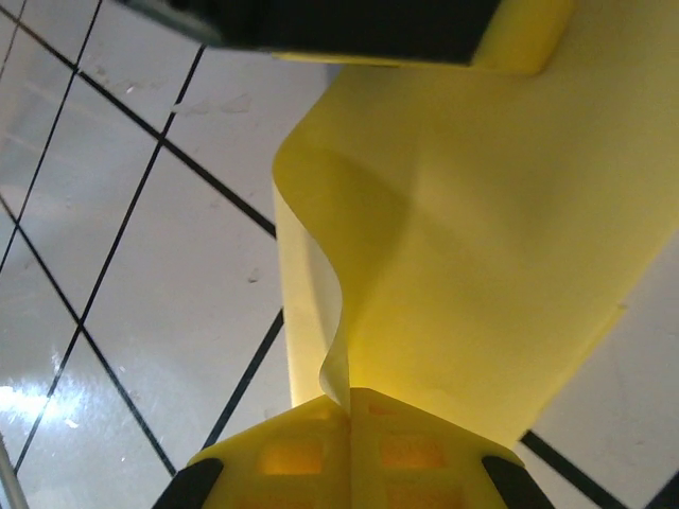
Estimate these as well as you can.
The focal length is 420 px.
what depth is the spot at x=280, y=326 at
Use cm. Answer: 13.7 cm
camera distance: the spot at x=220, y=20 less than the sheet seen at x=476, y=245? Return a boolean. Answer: true
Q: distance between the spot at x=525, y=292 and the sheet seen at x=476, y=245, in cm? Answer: 1.6 cm
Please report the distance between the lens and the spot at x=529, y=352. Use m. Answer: 0.097 m
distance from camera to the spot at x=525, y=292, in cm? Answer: 9.9 cm
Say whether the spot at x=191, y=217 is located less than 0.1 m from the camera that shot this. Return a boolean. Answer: false
